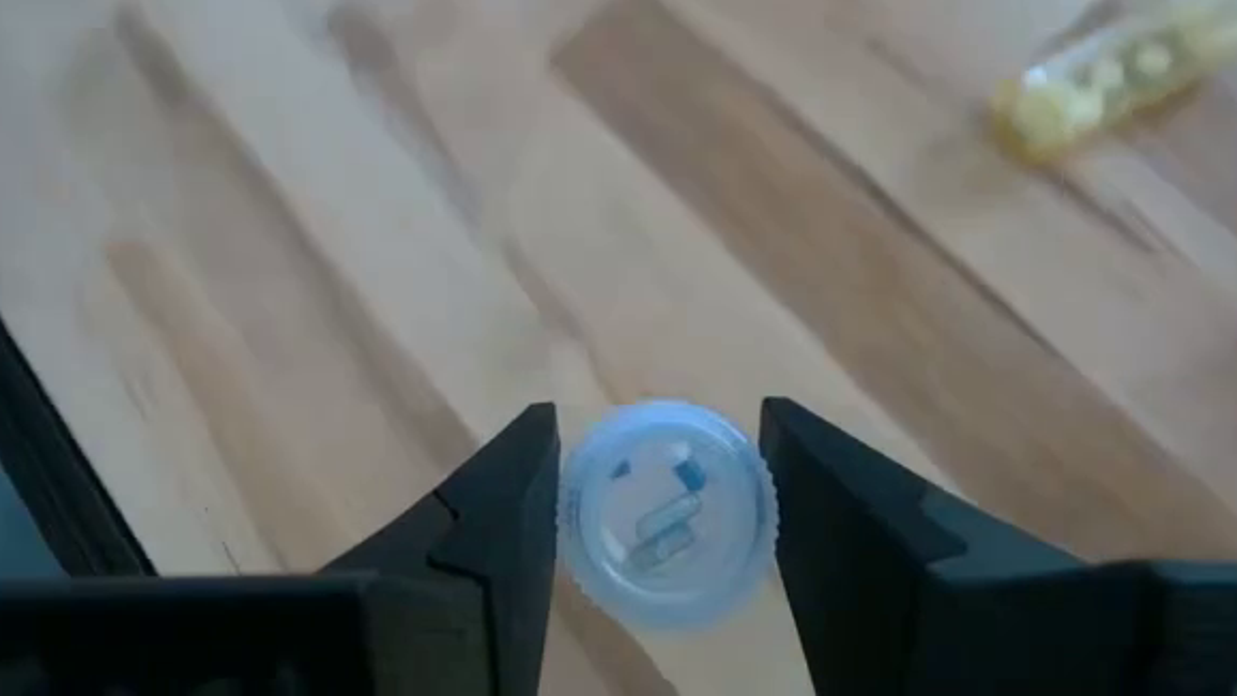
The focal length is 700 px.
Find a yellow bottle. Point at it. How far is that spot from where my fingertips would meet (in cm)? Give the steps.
Where the fingertips would meet: at (665, 428), depth ≈ 10.9 cm
Yellow bottle: at (1113, 73), depth ≈ 18.7 cm
Forward = object depth - fingertip depth = 18.7 - 10.9 = 7.8 cm
Right of the fingertips ≈ 13.0 cm
Down from the fingertips ≈ -8.3 cm
Total distance = √(forward² + right² + down²) = √(7.8² + 13.0² + (-8.3)²) = 17.3 cm
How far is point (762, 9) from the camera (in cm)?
21.1
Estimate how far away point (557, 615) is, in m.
0.18
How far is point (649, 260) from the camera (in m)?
0.20
